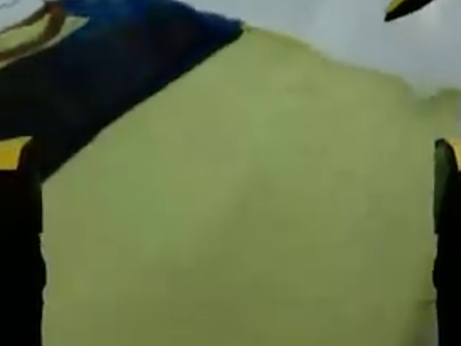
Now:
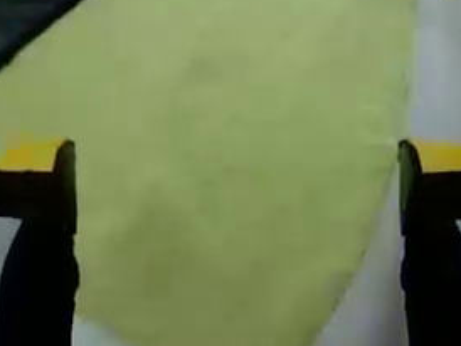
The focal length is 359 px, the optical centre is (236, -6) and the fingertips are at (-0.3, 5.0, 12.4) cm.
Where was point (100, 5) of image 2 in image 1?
[119, 141]
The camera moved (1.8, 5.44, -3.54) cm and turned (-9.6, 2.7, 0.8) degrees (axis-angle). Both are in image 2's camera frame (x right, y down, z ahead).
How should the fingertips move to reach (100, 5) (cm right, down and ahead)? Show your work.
Match in image 1: (119, 141)
Lens distortion: too large to triangulate
Estimated depth ≈ 26.2 cm
Right of the camera ≈ -10.5 cm
Down from the camera ≈ 0.9 cm
Offset = (right, down, depth) - fingertips = (-10.5, 0.9, 26.2) - (-0.3, 5.0, 12.4) = (-10.2, -4.1, 13.8) cm
Between the fingers? no
